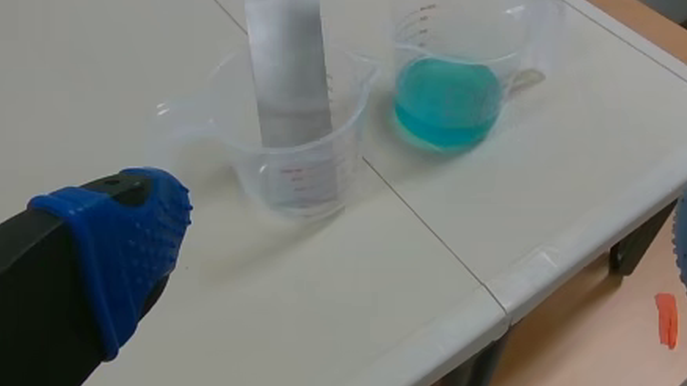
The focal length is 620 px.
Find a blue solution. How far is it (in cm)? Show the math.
Pixel: (447, 101)
Endpoints: (395, 98), (497, 113)
Apparent size = sqrt((497 - 395)**2 + (113 - 98)**2) = 103 px
Real size ~ 7.2 cm
Distance = focal length * real size / apparent size = 620 * 7.2 / 103 = 43.3 cm
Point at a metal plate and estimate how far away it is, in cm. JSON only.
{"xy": [289, 72], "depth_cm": 37.2}
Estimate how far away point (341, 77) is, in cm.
48.4
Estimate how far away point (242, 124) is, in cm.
37.6
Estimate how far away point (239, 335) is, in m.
0.34
